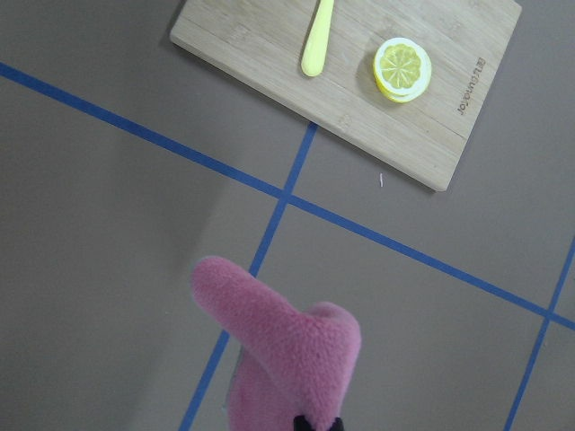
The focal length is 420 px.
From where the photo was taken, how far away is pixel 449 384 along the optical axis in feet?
1.640

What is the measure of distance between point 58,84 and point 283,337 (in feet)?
1.090

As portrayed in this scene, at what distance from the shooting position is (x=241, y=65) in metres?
0.394

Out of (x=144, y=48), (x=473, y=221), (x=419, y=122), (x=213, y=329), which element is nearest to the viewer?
(x=144, y=48)

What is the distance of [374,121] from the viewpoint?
0.438 meters

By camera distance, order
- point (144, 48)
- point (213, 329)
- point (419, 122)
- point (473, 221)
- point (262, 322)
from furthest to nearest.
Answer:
point (473, 221) → point (419, 122) → point (213, 329) → point (144, 48) → point (262, 322)

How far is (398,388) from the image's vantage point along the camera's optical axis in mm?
479

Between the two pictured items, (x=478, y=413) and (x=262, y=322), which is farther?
(x=478, y=413)

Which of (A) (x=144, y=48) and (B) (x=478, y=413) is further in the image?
(B) (x=478, y=413)

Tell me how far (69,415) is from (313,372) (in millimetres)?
341

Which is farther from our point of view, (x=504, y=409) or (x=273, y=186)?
(x=504, y=409)

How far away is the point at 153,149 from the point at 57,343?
19.4 centimetres

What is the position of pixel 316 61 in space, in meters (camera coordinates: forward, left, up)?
(0.408, -0.028, 0.153)

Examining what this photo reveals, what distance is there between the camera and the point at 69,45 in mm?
364

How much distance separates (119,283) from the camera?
386 mm

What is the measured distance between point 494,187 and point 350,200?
7.53 inches

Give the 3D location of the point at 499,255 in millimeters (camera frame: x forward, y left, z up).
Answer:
(512, -259, -46)

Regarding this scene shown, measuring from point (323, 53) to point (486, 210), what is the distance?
0.271 m

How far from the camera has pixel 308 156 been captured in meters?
0.434

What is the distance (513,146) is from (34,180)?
52.1 cm

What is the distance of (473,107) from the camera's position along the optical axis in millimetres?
474

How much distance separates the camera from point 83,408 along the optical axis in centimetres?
38.1

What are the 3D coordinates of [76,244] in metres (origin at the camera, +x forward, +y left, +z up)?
(0.374, 0.189, -0.024)
